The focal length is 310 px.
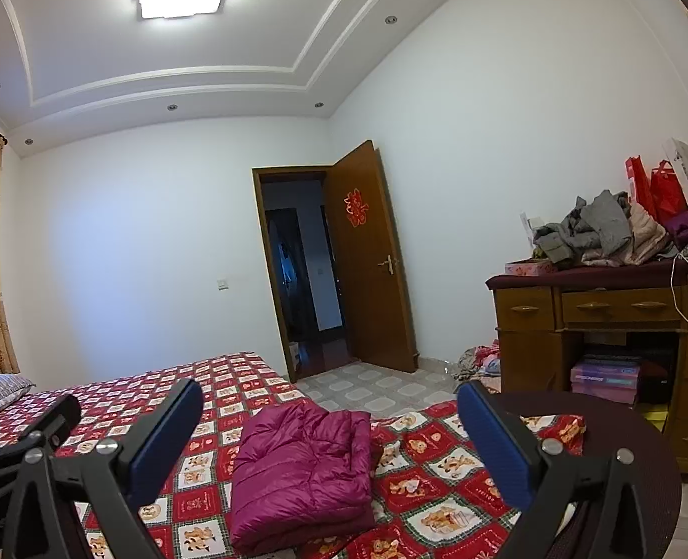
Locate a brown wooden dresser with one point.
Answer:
(607, 312)

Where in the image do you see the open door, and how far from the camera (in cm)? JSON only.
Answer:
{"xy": [365, 259], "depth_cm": 261.9}

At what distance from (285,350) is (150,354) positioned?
115.1 cm

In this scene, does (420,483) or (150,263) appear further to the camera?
(150,263)

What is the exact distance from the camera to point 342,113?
8.712ft

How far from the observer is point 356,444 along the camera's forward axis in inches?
16.33

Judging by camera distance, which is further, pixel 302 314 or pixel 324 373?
pixel 302 314

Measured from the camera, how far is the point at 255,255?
2.496 metres

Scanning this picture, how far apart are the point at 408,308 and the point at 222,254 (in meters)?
1.556

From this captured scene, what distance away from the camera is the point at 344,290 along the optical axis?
9.876ft

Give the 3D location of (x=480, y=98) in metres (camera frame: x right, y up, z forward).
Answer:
(0.785, 1.034, 1.396)

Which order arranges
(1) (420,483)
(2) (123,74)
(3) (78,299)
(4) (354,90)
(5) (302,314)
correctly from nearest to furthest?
(1) (420,483)
(2) (123,74)
(3) (78,299)
(4) (354,90)
(5) (302,314)

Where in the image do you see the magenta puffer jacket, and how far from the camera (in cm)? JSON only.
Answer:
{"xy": [301, 473], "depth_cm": 35.3}

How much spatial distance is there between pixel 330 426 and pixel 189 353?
2075 mm

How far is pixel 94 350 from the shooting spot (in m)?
1.725

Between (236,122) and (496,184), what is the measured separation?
227.2 centimetres

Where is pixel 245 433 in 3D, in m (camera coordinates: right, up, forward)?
(-0.189, -0.298, 0.518)

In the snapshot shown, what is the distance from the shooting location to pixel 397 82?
76.82 inches

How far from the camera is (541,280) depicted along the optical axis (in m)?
0.926

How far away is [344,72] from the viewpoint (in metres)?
2.202
